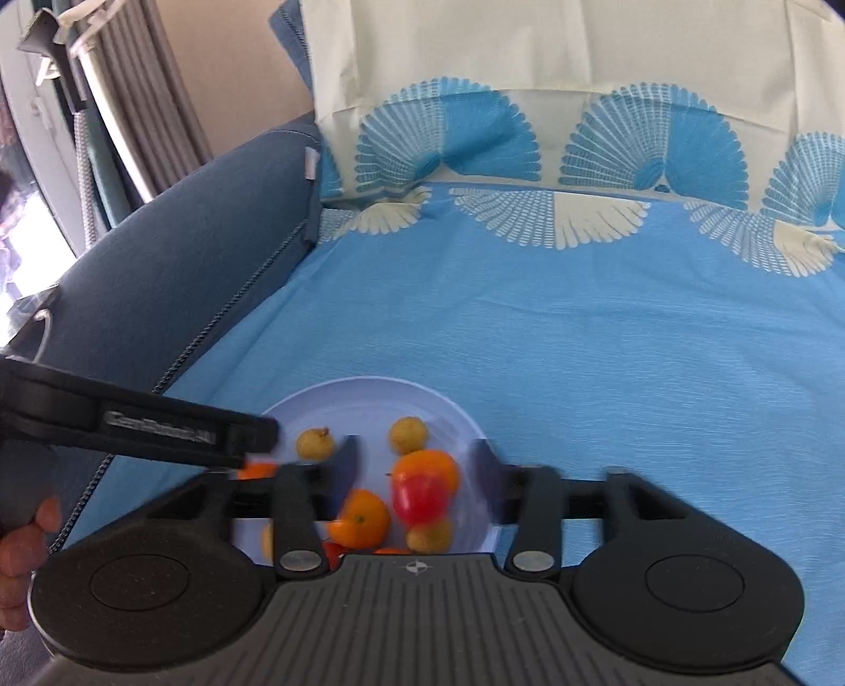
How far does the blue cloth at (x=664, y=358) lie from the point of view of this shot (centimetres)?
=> The blue cloth at (x=664, y=358) lies at roughly 27.1 centimetres from the camera.
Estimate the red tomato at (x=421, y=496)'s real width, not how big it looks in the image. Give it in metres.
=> The width across the red tomato at (x=421, y=496) works out to 0.032 metres.
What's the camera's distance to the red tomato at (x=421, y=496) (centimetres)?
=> In this image, the depth of the red tomato at (x=421, y=496) is roughly 20.8 centimetres.
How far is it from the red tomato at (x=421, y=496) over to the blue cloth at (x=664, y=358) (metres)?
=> The segment joining the red tomato at (x=421, y=496) and the blue cloth at (x=664, y=358) has a length of 0.217 metres.
